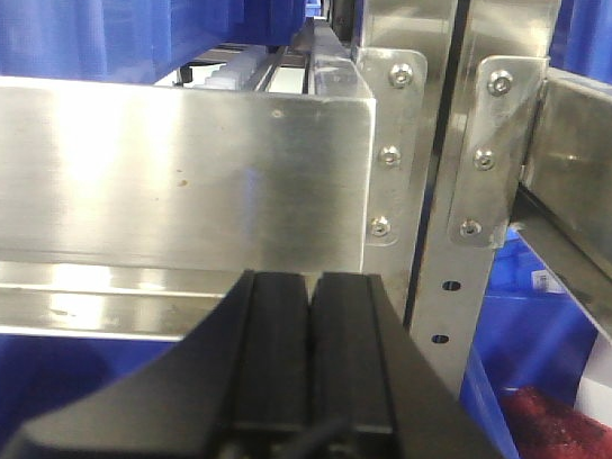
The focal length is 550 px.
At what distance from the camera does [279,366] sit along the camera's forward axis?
8.9 cm

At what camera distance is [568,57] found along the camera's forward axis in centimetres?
49.2

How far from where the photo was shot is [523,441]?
86.8 cm

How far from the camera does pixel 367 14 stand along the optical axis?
293mm

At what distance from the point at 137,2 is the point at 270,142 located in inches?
5.30

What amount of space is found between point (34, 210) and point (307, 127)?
10.4 centimetres

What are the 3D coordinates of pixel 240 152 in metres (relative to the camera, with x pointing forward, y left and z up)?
(0.188, 0.022, 0.026)

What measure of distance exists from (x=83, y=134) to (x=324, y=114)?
0.08 metres

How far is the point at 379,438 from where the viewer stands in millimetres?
73

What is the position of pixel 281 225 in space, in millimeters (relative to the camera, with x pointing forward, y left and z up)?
(191, 8, 1)

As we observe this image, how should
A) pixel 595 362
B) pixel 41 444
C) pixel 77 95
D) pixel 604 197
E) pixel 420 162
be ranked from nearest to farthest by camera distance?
pixel 41 444 < pixel 77 95 < pixel 604 197 < pixel 420 162 < pixel 595 362

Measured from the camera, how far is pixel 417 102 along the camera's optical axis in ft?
1.02

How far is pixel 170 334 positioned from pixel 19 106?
0.10 m

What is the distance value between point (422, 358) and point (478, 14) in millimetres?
250

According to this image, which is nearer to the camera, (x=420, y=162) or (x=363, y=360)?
(x=363, y=360)

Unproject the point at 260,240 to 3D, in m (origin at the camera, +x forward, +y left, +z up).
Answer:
(0.195, 0.016, -0.004)

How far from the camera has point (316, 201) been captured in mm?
186

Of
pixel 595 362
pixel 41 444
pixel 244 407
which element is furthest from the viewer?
pixel 595 362

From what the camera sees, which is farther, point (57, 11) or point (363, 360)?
point (57, 11)

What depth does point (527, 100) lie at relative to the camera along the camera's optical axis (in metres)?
0.32

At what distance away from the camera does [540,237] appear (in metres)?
0.34

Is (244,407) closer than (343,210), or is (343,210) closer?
(244,407)

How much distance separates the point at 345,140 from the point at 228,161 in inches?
1.60
